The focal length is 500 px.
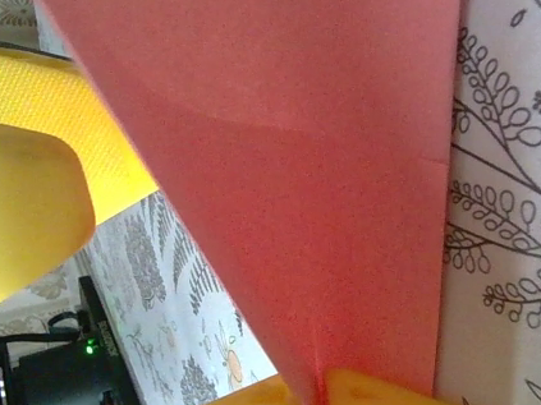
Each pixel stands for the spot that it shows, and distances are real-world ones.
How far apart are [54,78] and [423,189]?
92 millimetres

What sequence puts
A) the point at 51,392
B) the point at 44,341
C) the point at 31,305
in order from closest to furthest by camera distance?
1. the point at 51,392
2. the point at 44,341
3. the point at 31,305

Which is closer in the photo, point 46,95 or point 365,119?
point 365,119

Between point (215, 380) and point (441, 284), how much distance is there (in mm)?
132

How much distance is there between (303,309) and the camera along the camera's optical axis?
0.081 meters

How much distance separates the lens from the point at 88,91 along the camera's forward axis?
119 millimetres

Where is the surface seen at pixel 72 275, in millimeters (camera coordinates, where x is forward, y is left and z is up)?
(632, 242, -89)

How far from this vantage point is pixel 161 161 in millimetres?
68

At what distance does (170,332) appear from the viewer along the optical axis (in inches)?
9.22

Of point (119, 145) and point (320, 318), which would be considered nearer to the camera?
point (320, 318)

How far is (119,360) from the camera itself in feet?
1.282

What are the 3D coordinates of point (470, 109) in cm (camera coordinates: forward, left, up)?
(6.4, -2.6, 1.2)

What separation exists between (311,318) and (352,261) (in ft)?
0.040

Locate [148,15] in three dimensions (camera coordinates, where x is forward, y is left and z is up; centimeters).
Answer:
(6.3, 1.5, 2.3)

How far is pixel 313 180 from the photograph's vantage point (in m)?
0.074

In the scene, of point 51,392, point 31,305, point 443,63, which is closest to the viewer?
point 443,63

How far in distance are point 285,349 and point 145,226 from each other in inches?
6.79

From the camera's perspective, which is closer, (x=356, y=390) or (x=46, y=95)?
(x=356, y=390)

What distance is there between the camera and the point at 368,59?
6.7cm

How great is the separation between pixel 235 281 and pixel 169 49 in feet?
0.113

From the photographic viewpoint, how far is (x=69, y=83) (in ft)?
0.392

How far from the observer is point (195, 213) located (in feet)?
0.235
